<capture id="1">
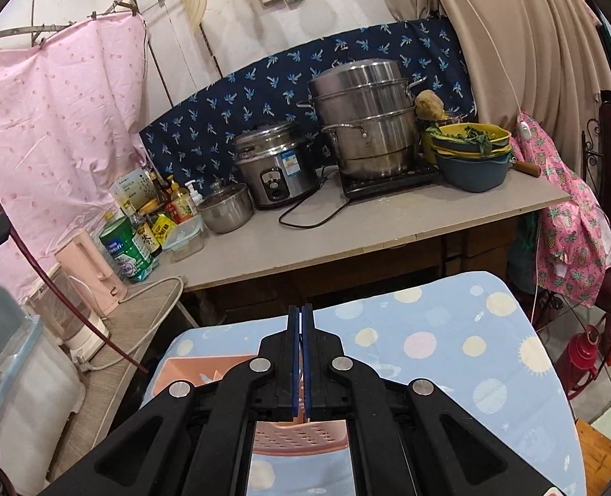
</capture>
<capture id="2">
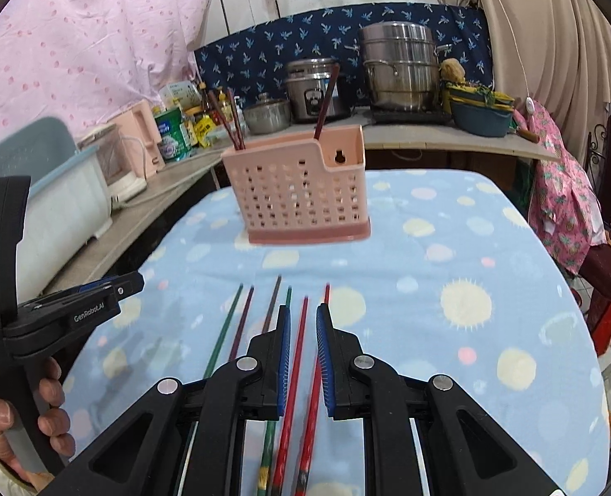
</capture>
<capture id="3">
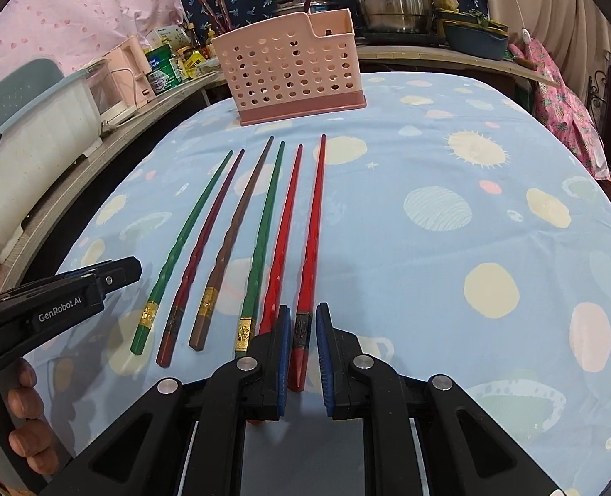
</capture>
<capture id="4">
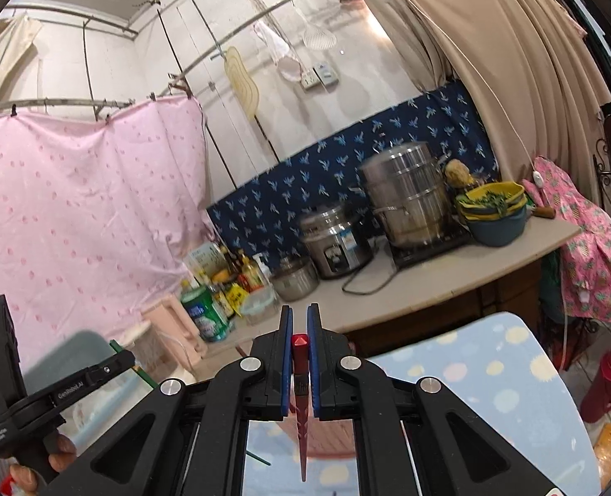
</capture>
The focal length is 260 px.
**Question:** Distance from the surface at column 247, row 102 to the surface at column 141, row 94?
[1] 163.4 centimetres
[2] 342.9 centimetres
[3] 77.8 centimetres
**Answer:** [3]

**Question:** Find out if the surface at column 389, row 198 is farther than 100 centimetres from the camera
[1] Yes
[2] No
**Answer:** [2]

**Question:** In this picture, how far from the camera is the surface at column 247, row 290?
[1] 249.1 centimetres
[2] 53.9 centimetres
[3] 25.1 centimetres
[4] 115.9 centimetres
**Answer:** [4]

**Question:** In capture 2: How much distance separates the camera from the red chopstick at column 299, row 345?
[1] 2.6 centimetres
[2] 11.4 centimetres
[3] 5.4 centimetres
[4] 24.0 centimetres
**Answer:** [4]

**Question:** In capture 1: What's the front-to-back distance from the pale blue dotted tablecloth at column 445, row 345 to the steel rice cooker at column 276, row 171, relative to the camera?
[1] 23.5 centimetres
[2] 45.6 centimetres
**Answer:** [2]

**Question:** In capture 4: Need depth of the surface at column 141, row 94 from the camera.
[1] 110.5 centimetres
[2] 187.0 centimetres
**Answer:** [1]

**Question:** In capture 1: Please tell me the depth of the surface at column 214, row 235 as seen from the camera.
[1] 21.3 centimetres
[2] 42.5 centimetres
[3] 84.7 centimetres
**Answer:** [3]

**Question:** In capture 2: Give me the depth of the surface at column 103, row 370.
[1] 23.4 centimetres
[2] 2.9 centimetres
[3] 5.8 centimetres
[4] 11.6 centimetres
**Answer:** [1]

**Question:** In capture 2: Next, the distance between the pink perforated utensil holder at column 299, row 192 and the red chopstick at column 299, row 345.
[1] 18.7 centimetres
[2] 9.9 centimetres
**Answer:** [1]

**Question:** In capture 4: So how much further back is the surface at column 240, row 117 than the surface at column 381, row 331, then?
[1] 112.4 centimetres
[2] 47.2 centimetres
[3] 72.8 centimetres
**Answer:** [2]

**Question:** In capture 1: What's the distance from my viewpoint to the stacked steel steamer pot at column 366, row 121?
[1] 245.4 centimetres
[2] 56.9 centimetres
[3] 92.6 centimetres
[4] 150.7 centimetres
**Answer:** [2]

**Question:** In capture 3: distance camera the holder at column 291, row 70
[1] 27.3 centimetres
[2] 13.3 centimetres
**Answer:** [1]

